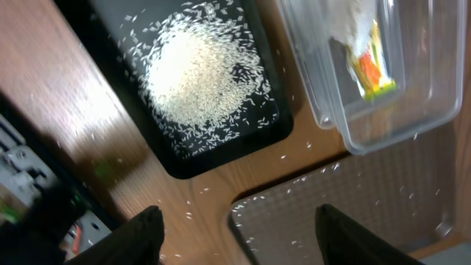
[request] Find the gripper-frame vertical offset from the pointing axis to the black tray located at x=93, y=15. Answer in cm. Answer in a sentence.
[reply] The gripper's vertical error to the black tray located at x=93, y=15, expressed in its own frame, is 7.3 cm up.
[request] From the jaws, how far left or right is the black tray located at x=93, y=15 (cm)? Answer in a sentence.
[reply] The left-right offset of the black tray located at x=93, y=15 with respect to the end effector is 16.7 cm left.
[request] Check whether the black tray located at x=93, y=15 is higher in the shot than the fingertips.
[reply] Yes.
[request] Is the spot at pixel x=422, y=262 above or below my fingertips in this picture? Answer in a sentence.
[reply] The spot at pixel x=422, y=262 appears below the fingertips in the picture.
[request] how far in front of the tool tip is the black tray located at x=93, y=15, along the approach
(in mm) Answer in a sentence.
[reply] The approach-axis offset between the TCP and the black tray located at x=93, y=15 is 236 mm.
